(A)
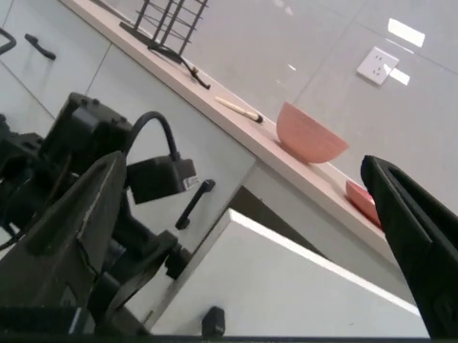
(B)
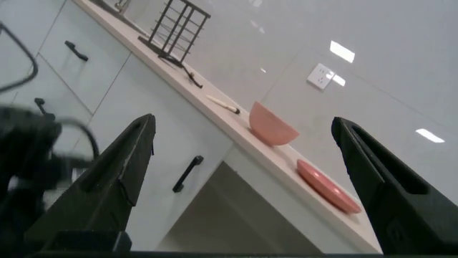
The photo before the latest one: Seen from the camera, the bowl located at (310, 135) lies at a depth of 52.8 centimeters.
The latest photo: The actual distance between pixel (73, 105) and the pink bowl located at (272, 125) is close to 59.8 centimeters.
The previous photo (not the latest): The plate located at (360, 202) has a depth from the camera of 45.4 centimeters.
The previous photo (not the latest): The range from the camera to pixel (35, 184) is 24.3 centimeters.
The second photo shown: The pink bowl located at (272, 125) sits 55.4 centimeters from the camera.
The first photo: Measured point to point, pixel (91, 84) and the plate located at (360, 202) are 55.0 centimeters apart.
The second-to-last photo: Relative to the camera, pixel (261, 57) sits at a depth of 108.1 centimeters.
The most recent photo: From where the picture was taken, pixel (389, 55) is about 88.1 centimeters away.
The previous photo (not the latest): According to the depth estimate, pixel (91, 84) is 63.0 centimeters from the camera.
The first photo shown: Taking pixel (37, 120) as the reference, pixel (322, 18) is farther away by 27.9 centimeters.
